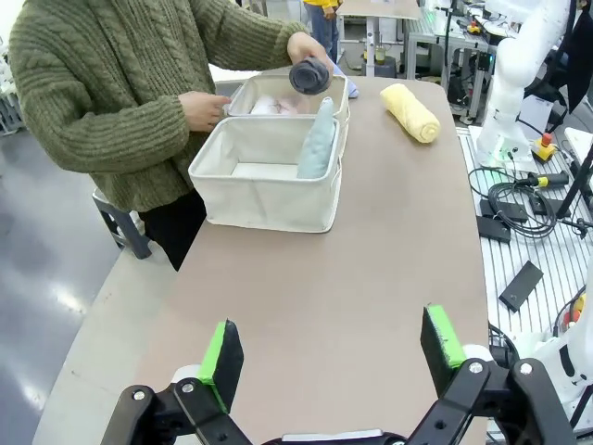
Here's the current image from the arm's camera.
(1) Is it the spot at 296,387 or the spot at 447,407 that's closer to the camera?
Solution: In this photo, of the spot at 296,387 and the spot at 447,407, the one closer to the camera is the spot at 447,407.
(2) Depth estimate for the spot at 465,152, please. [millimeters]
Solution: From the lens, the spot at 465,152 is about 1030 millimeters away.
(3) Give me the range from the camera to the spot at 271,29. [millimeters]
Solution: Looking through the camera, the spot at 271,29 is about 734 millimeters away.
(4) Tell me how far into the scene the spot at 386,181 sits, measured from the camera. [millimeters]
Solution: The depth of the spot at 386,181 is 759 millimeters.
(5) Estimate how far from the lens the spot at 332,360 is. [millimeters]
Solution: Measured from the camera, the spot at 332,360 is 508 millimeters away.
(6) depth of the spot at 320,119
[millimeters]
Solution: Along the camera's viewing axis, the spot at 320,119 is 641 millimeters out.
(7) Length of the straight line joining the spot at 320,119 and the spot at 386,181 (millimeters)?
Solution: The real-world distance between the spot at 320,119 and the spot at 386,181 is approximately 229 millimeters.
